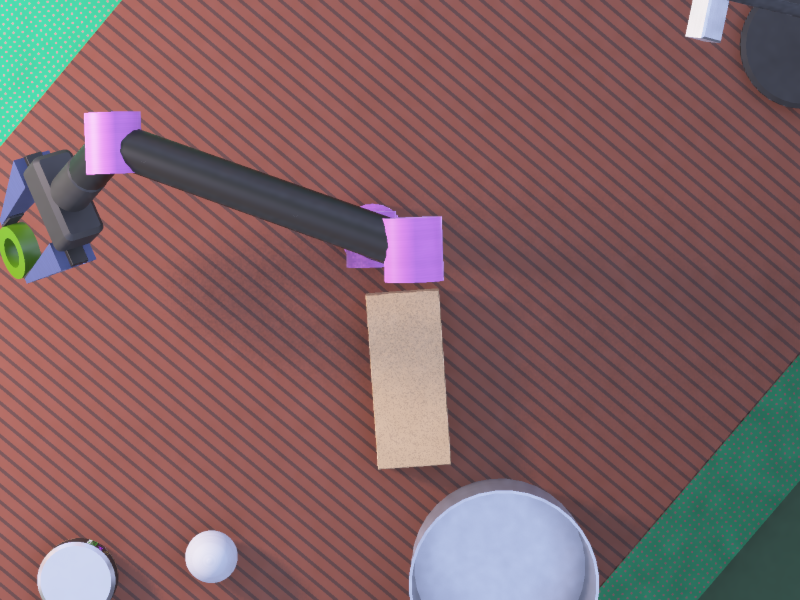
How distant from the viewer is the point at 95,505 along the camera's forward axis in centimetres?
255.5

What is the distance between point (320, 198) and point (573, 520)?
547mm

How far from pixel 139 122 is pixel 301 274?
0.439 metres

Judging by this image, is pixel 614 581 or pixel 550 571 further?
pixel 614 581

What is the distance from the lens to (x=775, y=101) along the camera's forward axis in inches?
98.99

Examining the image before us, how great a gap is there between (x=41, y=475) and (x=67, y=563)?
0.338 ft

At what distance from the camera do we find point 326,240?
6.807 ft

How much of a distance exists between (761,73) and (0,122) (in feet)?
3.746

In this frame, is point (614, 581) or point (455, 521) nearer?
point (455, 521)

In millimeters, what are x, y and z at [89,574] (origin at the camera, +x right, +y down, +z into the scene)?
(-337, 298, 2524)

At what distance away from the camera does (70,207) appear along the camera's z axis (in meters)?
2.239

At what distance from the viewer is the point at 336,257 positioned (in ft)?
8.329

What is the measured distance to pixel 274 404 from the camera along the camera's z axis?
8.360 feet

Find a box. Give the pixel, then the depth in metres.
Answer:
(408,378), 2.505 metres

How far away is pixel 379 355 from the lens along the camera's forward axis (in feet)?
8.215

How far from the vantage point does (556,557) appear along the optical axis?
2.553 m

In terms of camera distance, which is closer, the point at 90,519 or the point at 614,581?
the point at 90,519

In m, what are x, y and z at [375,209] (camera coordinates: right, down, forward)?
(-0.026, -0.097, 2.501)
